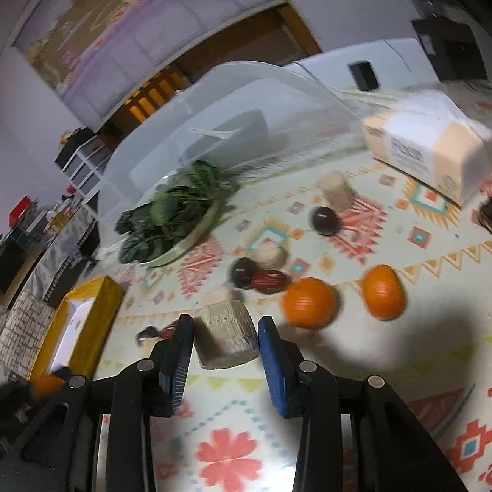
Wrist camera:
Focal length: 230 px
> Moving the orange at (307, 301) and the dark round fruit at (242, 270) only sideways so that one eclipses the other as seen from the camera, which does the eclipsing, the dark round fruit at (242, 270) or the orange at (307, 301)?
the orange
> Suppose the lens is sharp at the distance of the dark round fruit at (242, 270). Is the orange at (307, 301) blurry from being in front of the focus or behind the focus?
in front of the focus
